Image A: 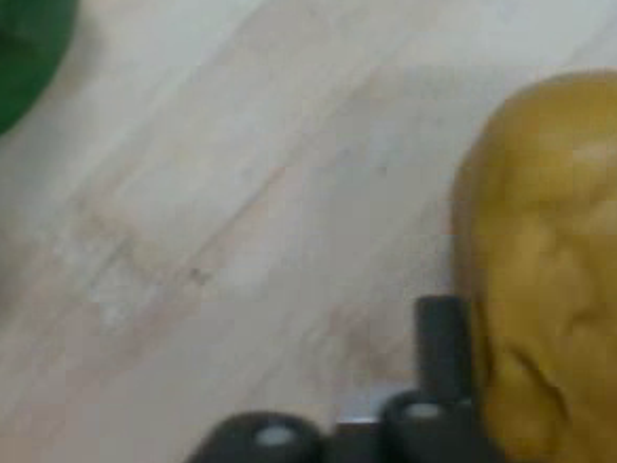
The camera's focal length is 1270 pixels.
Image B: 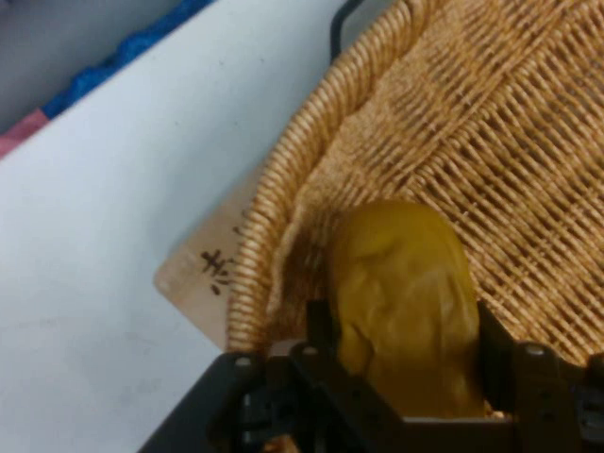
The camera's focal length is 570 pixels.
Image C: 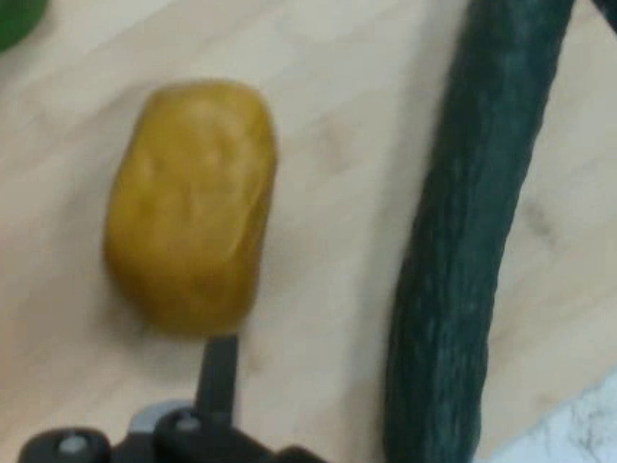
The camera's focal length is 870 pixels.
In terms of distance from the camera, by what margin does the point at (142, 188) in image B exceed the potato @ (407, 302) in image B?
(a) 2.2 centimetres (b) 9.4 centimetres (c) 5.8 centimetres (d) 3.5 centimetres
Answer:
b
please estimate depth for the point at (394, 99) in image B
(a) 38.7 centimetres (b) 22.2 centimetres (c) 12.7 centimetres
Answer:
b
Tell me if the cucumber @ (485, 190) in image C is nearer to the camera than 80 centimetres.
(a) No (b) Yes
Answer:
b
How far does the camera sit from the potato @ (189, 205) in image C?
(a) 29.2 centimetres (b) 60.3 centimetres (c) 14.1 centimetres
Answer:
a
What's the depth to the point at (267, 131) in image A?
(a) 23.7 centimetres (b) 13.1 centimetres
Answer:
a
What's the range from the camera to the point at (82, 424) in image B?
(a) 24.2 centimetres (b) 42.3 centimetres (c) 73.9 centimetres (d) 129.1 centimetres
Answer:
a
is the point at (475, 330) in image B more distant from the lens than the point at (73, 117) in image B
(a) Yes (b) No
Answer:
b
